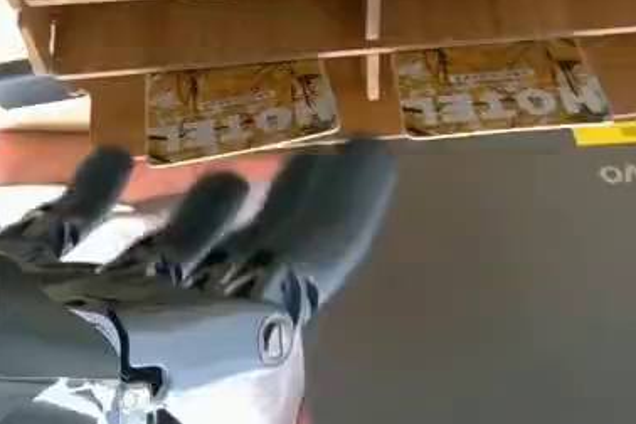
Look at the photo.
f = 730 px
The longest measurement of the card @ (226, 110) is around 2.2in.
From the lens, the card @ (226, 110) is about 8.4in away.
